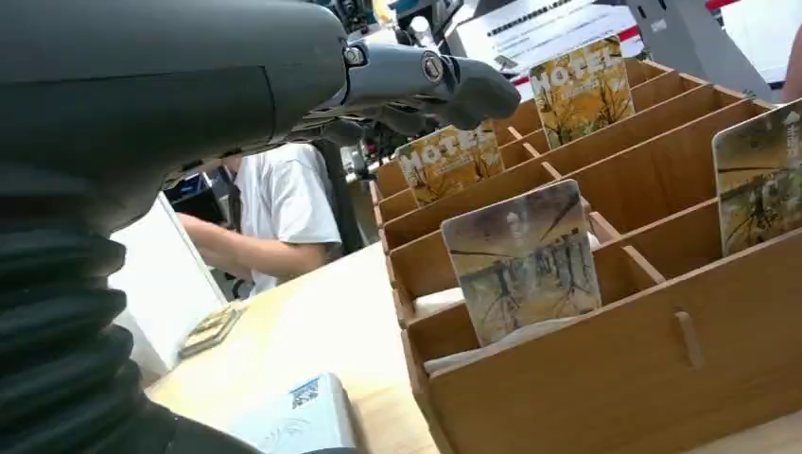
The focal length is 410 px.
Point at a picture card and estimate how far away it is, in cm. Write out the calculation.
Location: (522, 261)
Endpoints: (458, 284), (589, 241)
Apparent size = √((589 − 458)² + (284 − 241)²) = 138 px
True size ≈ 5.0 cm
Distance = focal length × true size / apparent size = 410 × 5.0 / 138 = 14.9 cm
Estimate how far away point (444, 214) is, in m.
0.220
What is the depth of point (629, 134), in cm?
21.0
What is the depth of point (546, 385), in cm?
14.3
